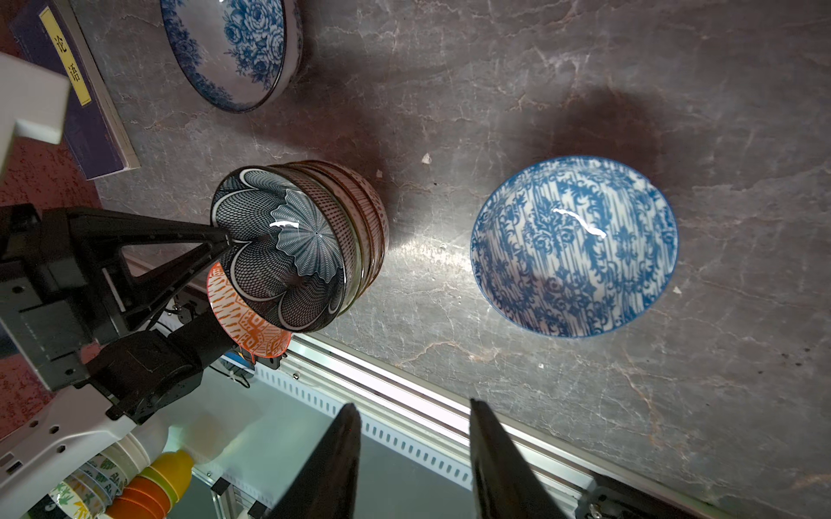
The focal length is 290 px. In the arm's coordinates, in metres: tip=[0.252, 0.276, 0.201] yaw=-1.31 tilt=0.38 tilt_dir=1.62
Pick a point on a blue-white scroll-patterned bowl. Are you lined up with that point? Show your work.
Blue-white scroll-patterned bowl: at (575, 238)
Going straight down, the gripper lands at: (480, 259)
Error right in the image ≈ 0.066 m
Error up in the image ≈ 0.009 m
Image right, in the arm's axes = (cos(yaw), sin(yaw)) = (cos(-1.31), sin(-1.31)) = (0.258, -0.966)
Image up, in the arm's axes = (-sin(yaw), cos(yaw)) = (0.966, 0.258)
Move = error right · image right + error up · image up = 0.066 · (0.258, -0.966) + 0.009 · (0.966, 0.258) = (0.026, -0.061) m
New position = tip + move = (0.252, 0.276) + (0.026, -0.061) = (0.278, 0.215) m
Distance to move = √(0.026² + (-0.061)²) = 0.066 m
Lined up (within 0.02 m)? 0.066 ≥ 0.02, so no
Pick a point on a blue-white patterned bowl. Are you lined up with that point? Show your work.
Blue-white patterned bowl: at (235, 40)
Going straight down, the gripper lands at: (480, 259)
Error right in the image ≈ -0.235 m
Error up in the image ≈ 0.149 m
Image right, in the arm's axes = (cos(yaw), sin(yaw)) = (cos(-1.31), sin(-1.31)) = (0.258, -0.966)
Image up, in the arm's axes = (-sin(yaw), cos(yaw)) = (0.966, 0.258)
Move = error right · image right + error up · image up = -0.235 · (0.258, -0.966) + 0.149 · (0.966, 0.258) = (0.083, 0.265) m
New position = tip + move = (0.252, 0.276) + (0.083, 0.265) = (0.335, 0.541) m
Distance to move = √(0.083² + 0.265²) = 0.278 m
Lined up (within 0.02 m)? 0.278 ≥ 0.02, so no
